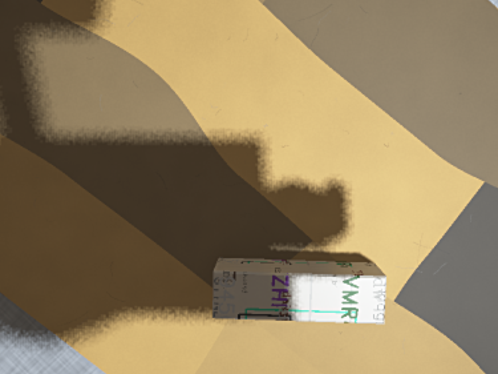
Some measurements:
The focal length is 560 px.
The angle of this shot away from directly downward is 5 degrees.
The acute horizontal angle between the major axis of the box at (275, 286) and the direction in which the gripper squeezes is 1 degree.
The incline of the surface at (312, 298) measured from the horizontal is 0 degrees.
